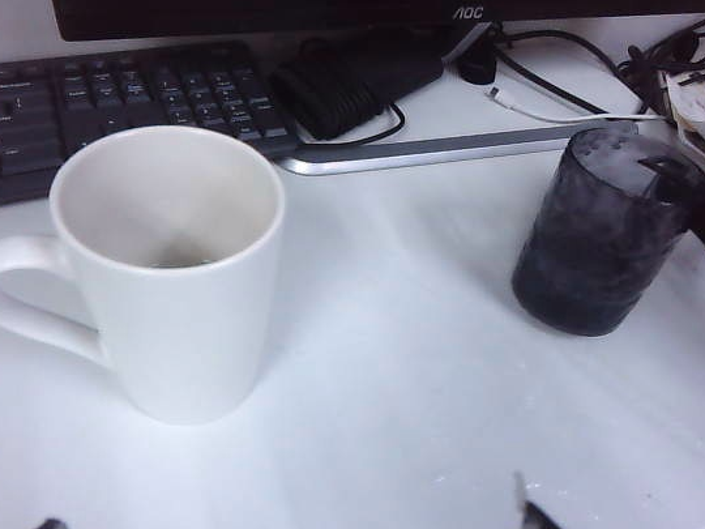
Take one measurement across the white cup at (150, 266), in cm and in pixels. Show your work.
Real size ≈ 12.4 cm
Opposite edges: (93, 362), (229, 136)
Apparent size = √((229 − 93)² + (362 − 136)²) = 264 px
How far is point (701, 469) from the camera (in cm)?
32.0
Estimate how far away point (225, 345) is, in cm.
24.7
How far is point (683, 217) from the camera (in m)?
0.286
